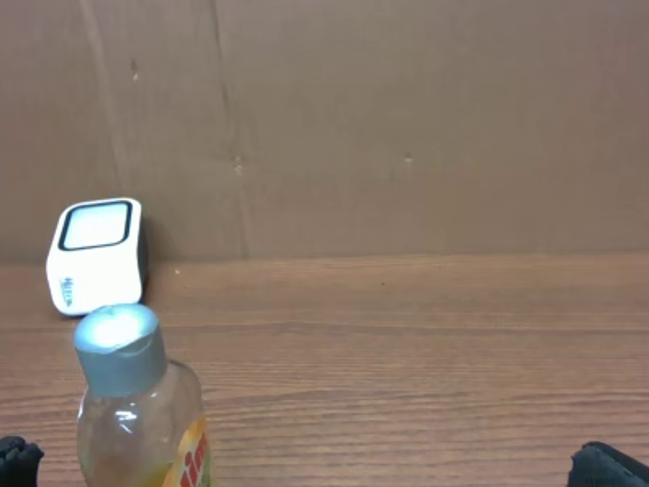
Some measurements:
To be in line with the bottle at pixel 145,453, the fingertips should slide 6.6 centimeters left.
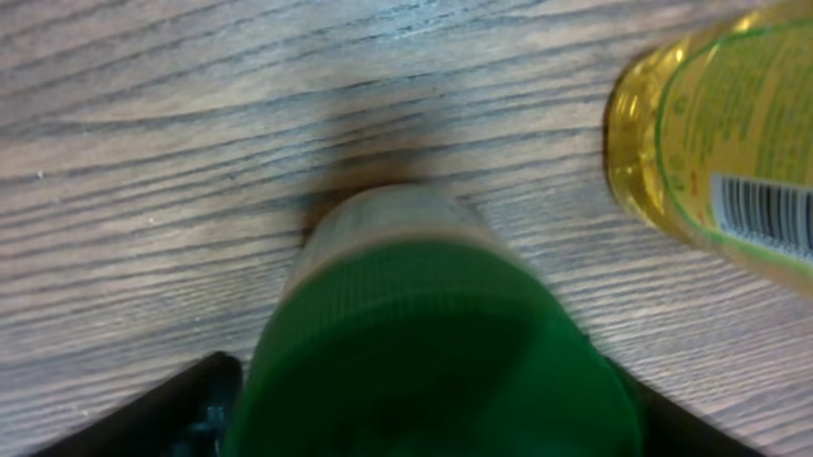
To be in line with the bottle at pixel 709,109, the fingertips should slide 7.1 centimeters right.
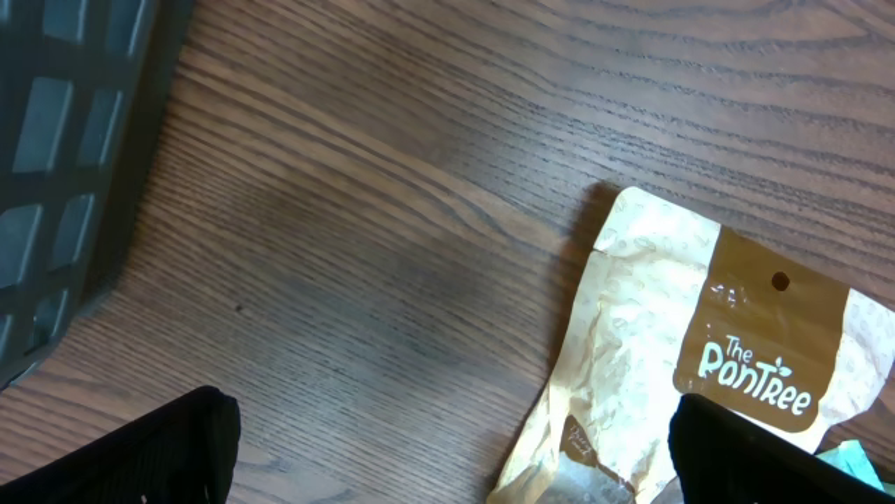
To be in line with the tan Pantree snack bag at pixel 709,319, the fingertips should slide 10.0 centimeters right.
